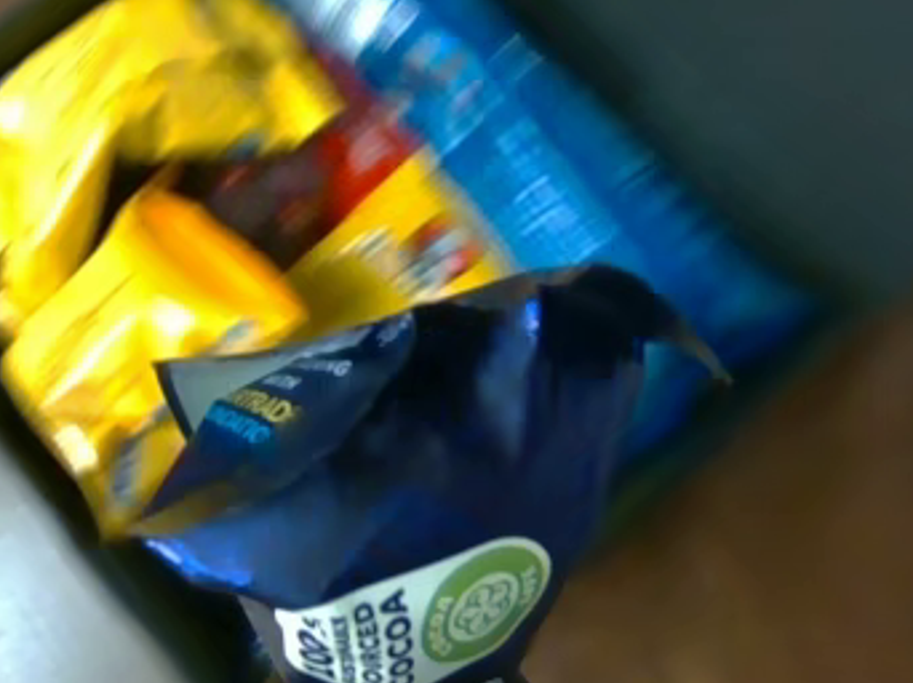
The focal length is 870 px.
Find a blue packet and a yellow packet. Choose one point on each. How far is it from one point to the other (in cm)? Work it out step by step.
Blue packet: at (567, 185), depth ≈ 21.6 cm
Yellow packet: at (174, 294), depth ≈ 19.9 cm
Offset in the image plane ≈ 9.8 cm
Depth offset = 21.6 - 19.9 = 1.7 cm
Straight-line distance = sqrt(offset in the image plane^2 + depth offset^2) = sqrt(9.8^2 + 1.7^2) = 9.9 cm
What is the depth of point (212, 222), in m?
0.236
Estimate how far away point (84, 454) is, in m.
0.199
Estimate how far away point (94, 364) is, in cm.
19.9
